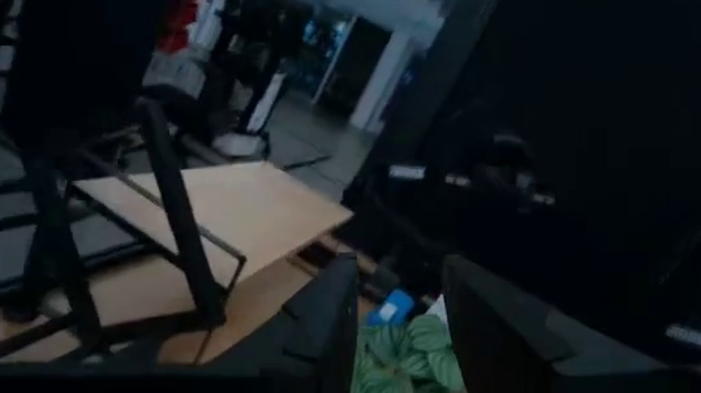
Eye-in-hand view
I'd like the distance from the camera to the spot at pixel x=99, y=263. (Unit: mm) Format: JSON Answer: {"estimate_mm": 551}
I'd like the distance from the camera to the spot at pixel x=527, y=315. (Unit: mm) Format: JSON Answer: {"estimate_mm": 71}
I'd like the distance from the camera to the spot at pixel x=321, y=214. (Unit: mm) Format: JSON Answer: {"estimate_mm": 677}
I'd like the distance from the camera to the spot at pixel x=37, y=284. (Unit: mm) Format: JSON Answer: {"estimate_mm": 449}
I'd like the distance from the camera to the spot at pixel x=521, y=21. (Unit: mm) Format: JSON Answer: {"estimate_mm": 1030}
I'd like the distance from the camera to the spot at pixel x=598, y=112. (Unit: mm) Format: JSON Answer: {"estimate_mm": 981}
